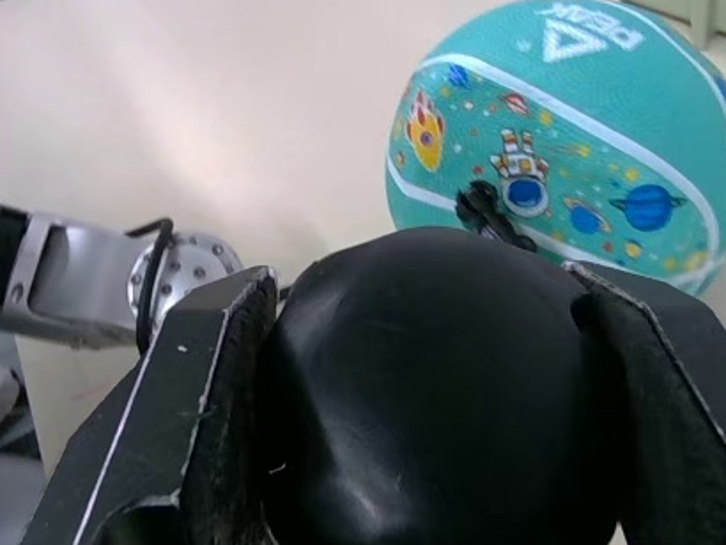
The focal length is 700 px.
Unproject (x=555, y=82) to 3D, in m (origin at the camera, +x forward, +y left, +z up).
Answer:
(0.276, -0.077, 0.077)

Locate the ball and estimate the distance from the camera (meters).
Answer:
[583,145], 0.269 meters

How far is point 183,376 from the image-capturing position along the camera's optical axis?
6.8cm

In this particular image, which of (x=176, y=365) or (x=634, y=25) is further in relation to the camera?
(x=634, y=25)

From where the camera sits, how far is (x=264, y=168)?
0.503 m

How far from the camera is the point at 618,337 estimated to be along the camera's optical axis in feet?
0.265

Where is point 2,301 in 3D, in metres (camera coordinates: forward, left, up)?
(0.307, 0.162, -0.013)

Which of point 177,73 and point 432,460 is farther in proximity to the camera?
point 177,73

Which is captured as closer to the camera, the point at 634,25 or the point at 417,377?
the point at 417,377

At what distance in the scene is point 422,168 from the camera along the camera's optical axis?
0.317 meters

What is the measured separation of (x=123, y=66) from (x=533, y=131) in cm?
44.3

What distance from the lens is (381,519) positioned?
70mm

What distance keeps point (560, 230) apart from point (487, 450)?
229 mm

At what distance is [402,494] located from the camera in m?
0.070

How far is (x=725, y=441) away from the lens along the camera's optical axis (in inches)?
2.37

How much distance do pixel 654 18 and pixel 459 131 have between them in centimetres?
10.0

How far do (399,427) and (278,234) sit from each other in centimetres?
39.5

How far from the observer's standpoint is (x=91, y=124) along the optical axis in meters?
0.551
